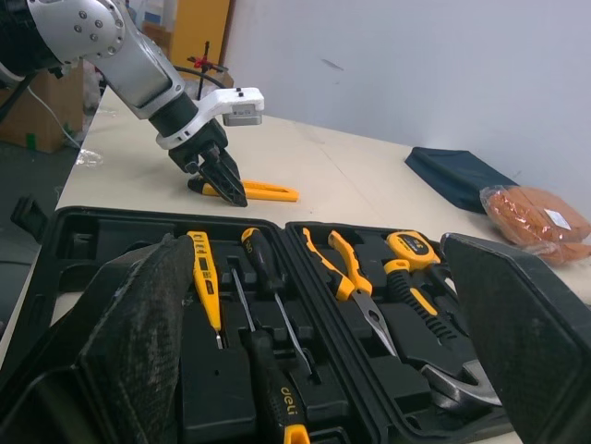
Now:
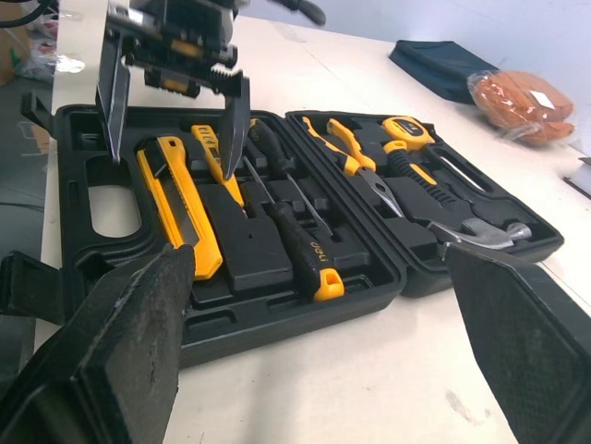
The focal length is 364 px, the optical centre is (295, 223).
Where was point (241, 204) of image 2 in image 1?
[217, 329]
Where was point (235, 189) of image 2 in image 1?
[216, 309]
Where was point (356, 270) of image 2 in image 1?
[333, 422]
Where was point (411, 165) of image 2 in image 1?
[411, 289]
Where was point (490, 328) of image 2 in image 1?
on the gripper
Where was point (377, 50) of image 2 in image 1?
[393, 154]
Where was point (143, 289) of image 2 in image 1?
on the gripper
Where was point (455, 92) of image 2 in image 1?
[469, 202]
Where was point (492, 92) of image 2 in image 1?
[505, 208]
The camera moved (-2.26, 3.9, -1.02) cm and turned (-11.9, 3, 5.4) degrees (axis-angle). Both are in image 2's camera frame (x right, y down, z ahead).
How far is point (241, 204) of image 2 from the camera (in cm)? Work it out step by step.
In image 1: (217, 329)
Lens distortion: small
Corrected for the turn = (217, 329) rotated by (11.9, -3, -5.4) degrees = (207, 259)
Parallax in y = 259 - 204 = 55 px
Pixels from centre = 259 - 223 = 36 px
Depth = (focal length × move down - pixels from centre × move ahead) / parallax = (364 × 3.9 - 36 × (-1.02)) / 55 = (1419.6 - (-36.72)) / 55 = 1456.32 / 55 = 26.5 cm
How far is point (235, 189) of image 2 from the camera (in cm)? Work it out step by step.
In image 1: (216, 309)
Lens distortion: small
Corrected for the turn = (216, 309) rotated by (11.9, -3, -5.4) degrees = (203, 240)
Parallax in y = 240 - 189 = 51 px
Pixels from centre = 240 - 223 = 17 px
Depth = (focal length × move down - pixels from centre × move ahead) / parallax = (364 × 3.9 - 17 × (-1.02)) / 51 = (1419.6 - (-17.34)) / 51 = 1436.94 / 51 = 28.2 cm
